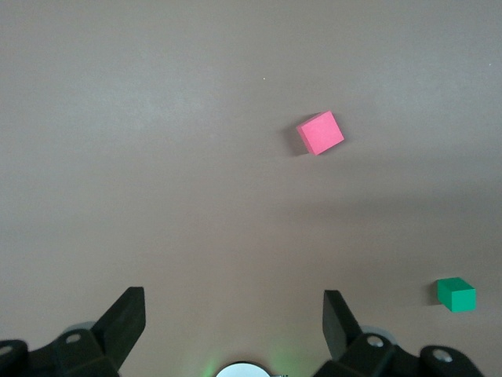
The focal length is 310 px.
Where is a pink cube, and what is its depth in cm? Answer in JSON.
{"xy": [319, 133], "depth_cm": 54.9}
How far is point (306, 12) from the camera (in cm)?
56.1
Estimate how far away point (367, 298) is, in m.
0.68
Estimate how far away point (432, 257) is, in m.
0.66
